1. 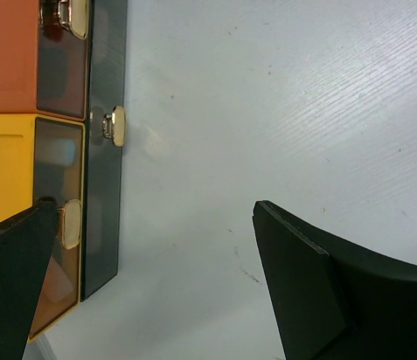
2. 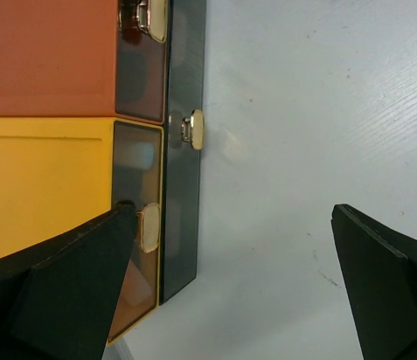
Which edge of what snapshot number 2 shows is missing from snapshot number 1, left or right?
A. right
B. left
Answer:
B.
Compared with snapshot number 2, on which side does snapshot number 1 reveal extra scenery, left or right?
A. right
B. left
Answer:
A.
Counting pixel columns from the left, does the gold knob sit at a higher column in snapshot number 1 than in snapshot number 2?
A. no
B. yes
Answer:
A.
